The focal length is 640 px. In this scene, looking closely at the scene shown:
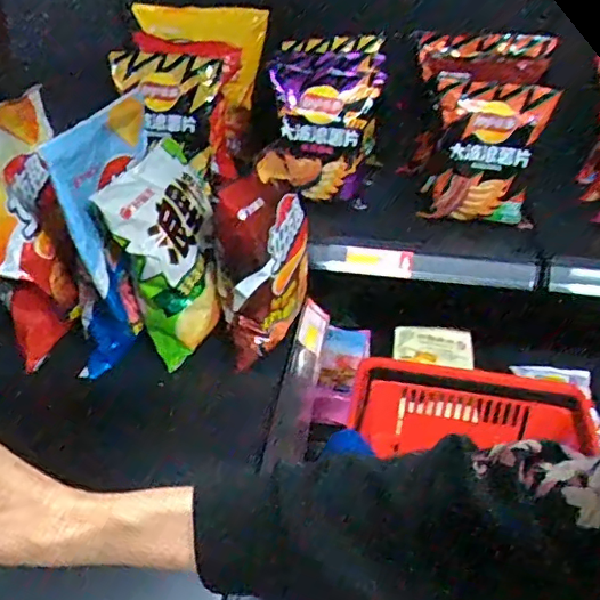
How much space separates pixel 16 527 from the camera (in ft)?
1.12

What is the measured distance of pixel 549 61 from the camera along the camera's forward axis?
3.455ft

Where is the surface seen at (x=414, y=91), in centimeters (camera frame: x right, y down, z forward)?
(17.4, -31.7, 97.5)

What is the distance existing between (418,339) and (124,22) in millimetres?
688

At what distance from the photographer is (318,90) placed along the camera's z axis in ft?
2.97

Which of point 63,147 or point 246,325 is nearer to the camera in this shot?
point 63,147

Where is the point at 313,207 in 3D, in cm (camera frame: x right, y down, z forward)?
(2.0, -14.2, 97.8)

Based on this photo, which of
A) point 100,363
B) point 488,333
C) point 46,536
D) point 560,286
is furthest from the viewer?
point 488,333

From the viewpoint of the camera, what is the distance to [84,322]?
0.70 metres

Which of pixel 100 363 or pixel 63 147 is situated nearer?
pixel 63 147

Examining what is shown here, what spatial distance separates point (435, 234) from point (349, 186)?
0.15m

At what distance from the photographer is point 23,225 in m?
0.67

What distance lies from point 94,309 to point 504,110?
2.016ft

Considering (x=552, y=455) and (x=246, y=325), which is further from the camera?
(x=246, y=325)

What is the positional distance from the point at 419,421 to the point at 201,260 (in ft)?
1.44

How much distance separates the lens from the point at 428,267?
892mm

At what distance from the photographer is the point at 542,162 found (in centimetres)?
94.6

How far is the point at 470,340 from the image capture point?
1.12m

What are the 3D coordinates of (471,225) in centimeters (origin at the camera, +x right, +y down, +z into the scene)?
(25.6, -11.1, 95.6)

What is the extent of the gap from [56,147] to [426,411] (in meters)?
0.66

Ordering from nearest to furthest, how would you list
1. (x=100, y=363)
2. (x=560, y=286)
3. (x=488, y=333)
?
(x=100, y=363), (x=560, y=286), (x=488, y=333)

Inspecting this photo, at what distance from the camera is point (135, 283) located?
0.69 m

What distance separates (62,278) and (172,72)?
1.281 feet
